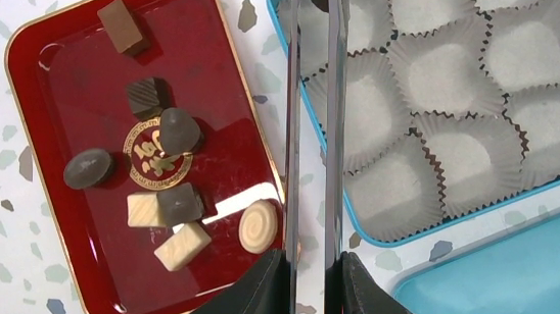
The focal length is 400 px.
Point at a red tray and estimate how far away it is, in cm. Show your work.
Location: (68, 77)
Edges: (44, 185), (254, 114)
Size in the image = sqrt((254 - 44)**2 + (185 - 114)**2) = 222 px
True size ~ 16.2 cm
Depth = focal length * true size / size in the image = 400 * 16.2 / 222 = 29.2 cm
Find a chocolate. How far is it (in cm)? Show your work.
Location: (89, 167)
Edges: (63, 178), (112, 159)
Size in the image = sqrt((112 - 63)**2 + (178 - 159)**2) = 53 px
True size ~ 3.7 cm
Depth = focal length * true size / size in the image = 400 * 3.7 / 53 = 27.9 cm
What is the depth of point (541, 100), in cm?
27.1
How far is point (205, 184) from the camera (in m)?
0.30
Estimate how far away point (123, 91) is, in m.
0.30
